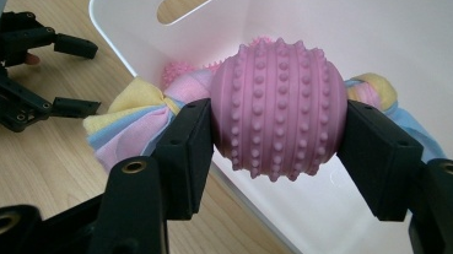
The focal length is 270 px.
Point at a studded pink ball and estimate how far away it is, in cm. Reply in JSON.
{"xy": [279, 98], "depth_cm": 8.8}
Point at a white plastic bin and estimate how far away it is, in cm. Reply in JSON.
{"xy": [393, 27], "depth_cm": 21.2}
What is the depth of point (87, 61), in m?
0.323
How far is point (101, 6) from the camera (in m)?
0.167
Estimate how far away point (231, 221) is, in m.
0.245
